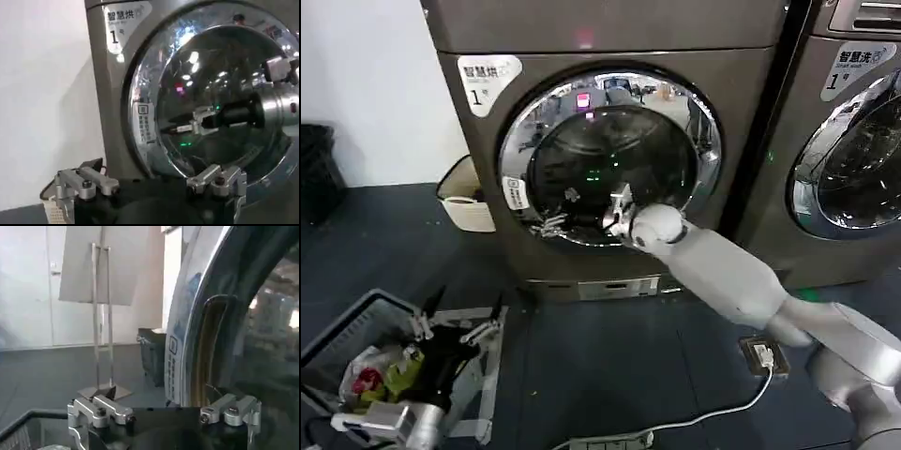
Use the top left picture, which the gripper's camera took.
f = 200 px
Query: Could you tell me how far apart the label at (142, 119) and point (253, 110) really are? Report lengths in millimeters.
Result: About 251 millimeters
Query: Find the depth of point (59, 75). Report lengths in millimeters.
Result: About 1247 millimeters
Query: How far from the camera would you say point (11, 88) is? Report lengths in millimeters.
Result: About 1222 millimeters
